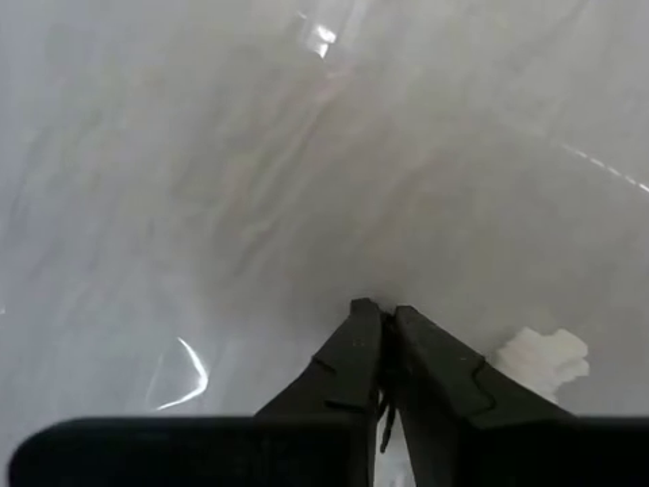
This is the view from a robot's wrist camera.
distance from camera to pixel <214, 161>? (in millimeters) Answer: approximately 80 mm
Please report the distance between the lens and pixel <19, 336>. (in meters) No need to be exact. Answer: approximately 0.09 m
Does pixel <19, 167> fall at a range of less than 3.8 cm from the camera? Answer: nope
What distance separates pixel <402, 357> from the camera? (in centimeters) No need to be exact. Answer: approximately 9 cm
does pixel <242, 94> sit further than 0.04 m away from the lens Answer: yep
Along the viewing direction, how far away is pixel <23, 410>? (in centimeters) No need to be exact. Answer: approximately 9 cm
